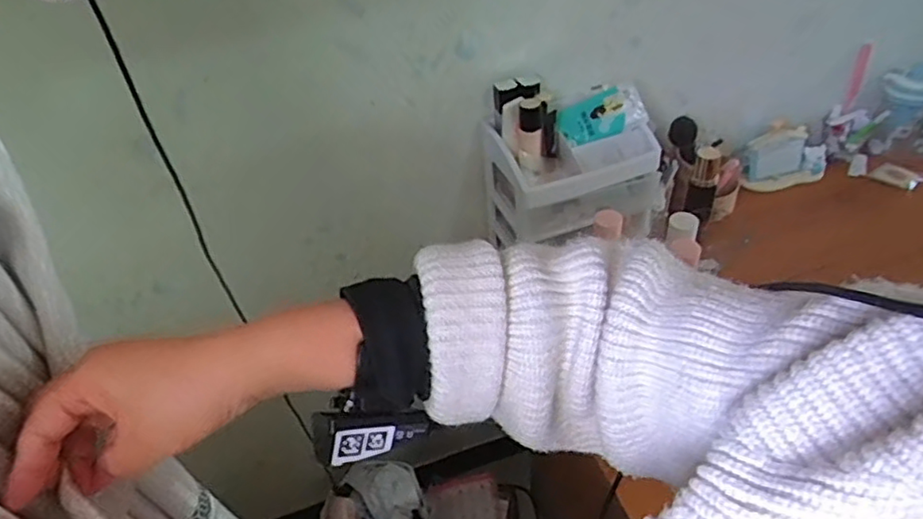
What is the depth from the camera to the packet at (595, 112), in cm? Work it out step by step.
Edges: (561, 135), (636, 92)
Actual size parallel to the image plane ≈ 13.6 cm
Size in pixels = √((636 − 561)² + (135 − 92)²) = 86 px
Focal length ≈ 620 px
Depth = focal length × actual size / size in pixels = 620 × 13.6 / 86 = 98.0 cm
